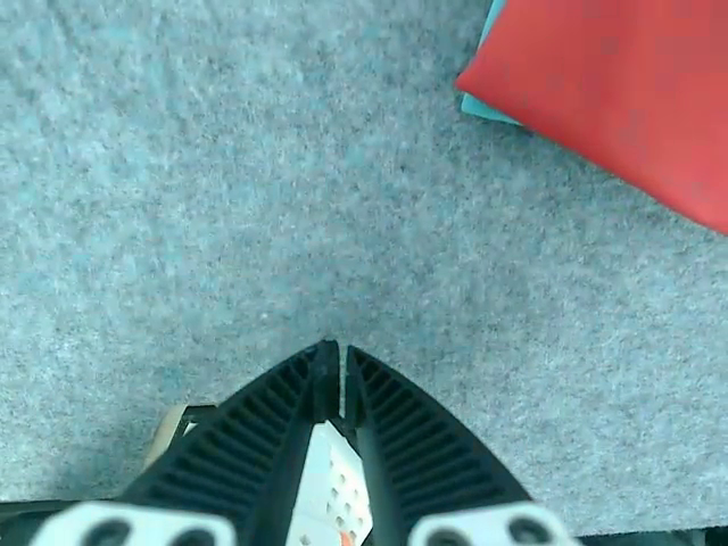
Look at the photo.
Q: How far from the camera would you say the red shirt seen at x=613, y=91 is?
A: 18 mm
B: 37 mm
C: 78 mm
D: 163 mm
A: D
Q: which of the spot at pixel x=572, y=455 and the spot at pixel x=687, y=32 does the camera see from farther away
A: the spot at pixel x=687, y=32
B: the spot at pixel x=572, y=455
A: B
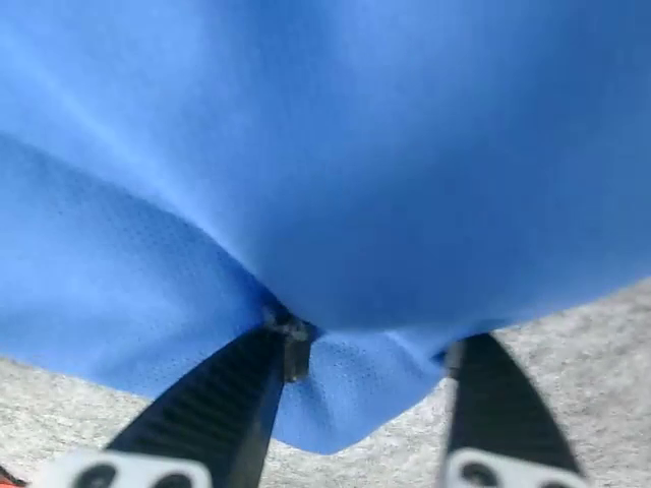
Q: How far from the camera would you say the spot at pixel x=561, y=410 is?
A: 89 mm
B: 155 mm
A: B
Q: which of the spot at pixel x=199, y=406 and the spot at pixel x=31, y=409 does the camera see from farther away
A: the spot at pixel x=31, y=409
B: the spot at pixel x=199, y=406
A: A
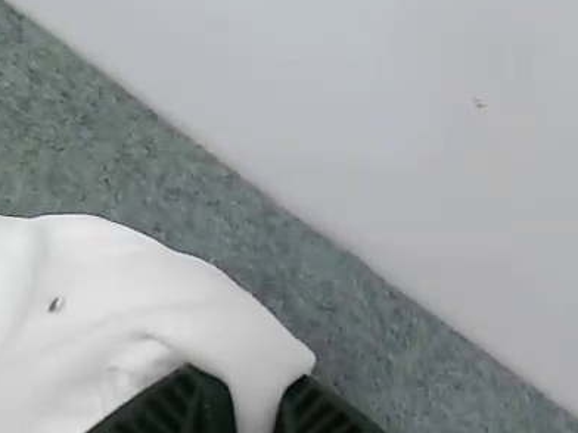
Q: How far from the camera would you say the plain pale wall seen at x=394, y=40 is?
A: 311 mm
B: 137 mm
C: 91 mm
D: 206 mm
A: A
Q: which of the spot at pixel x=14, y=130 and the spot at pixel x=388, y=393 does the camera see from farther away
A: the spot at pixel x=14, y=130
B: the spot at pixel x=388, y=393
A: B
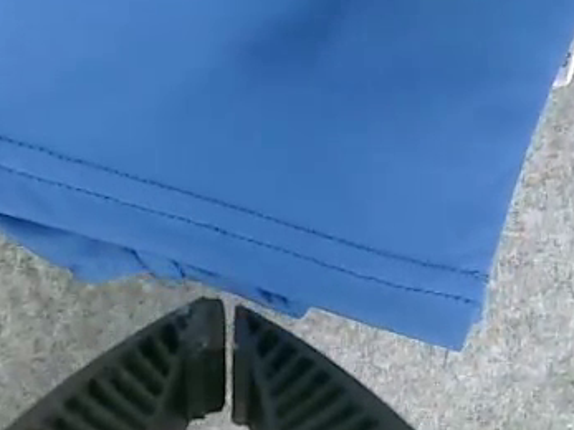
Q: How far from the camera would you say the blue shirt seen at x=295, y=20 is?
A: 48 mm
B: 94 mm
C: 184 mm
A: C
